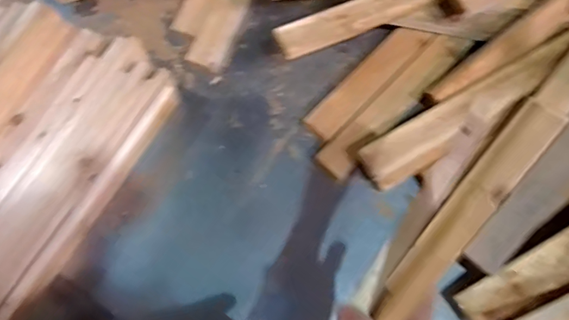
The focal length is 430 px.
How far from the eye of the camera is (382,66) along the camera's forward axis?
2.407ft

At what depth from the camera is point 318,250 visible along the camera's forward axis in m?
0.631

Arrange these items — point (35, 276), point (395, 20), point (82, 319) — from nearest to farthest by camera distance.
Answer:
point (35, 276)
point (395, 20)
point (82, 319)

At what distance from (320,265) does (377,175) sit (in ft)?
0.514

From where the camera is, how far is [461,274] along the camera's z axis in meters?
0.639

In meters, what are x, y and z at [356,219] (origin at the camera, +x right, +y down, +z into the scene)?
(0.106, 0.089, 0.654)

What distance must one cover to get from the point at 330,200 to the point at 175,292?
0.869ft

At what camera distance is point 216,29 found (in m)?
0.751

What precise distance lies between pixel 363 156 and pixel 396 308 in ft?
1.015

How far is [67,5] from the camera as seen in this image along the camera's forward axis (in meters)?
0.749

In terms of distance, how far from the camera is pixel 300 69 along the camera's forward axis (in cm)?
74.4

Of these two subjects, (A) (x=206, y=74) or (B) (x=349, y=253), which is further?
(A) (x=206, y=74)

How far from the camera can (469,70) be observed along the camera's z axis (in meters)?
0.700

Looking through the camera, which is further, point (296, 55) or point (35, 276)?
point (296, 55)

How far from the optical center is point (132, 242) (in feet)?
2.039

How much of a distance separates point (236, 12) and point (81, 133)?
0.337 metres

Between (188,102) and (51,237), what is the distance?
0.294 m

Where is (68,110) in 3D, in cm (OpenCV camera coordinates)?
(-33.2, -7.7, 64.3)

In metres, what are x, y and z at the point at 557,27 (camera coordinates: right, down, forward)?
(0.420, -0.202, 0.723)

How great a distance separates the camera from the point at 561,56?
2.301 feet

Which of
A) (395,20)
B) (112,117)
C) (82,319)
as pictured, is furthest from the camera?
(82,319)

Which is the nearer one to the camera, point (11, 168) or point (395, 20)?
point (11, 168)

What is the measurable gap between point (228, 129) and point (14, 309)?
401 millimetres
